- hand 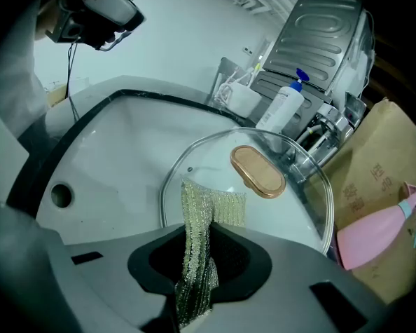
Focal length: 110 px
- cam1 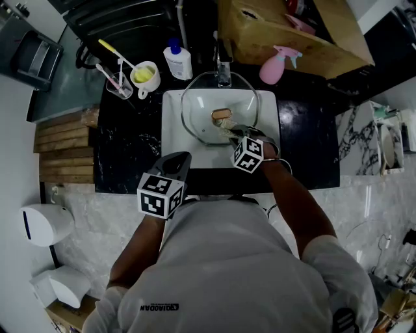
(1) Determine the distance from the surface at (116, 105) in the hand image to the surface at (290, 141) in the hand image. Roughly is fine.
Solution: Approx. 37 cm.
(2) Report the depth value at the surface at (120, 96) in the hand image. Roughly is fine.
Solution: Approx. 16 cm.
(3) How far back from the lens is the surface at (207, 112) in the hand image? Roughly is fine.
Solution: Approx. 27 cm.
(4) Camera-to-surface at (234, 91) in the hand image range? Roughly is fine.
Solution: Approx. 29 cm.
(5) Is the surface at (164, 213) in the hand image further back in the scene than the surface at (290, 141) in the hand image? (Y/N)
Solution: N.
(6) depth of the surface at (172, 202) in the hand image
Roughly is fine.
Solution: Approx. 19 cm.
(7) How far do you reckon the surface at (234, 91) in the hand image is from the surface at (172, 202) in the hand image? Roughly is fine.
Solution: Approx. 35 cm.
